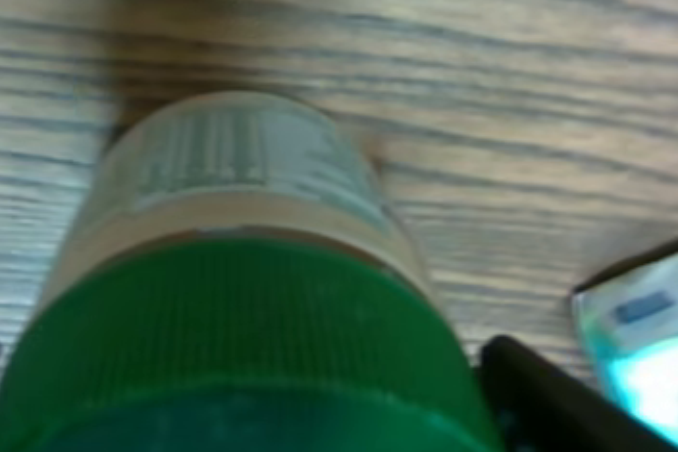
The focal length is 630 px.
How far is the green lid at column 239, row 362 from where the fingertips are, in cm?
3.5 cm.
